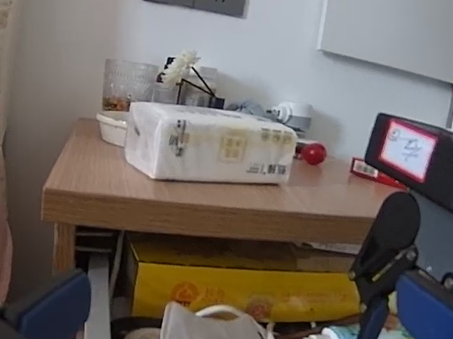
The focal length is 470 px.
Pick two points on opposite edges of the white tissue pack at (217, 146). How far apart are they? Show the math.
Actual size ≈ 15.4 cm
Edges: (126, 138), (294, 153)
Size in pixels = √((294 - 126)² + (153 - 138)²) = 169 px
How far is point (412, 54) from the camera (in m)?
0.843
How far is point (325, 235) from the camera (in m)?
0.375
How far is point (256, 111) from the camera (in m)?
0.731
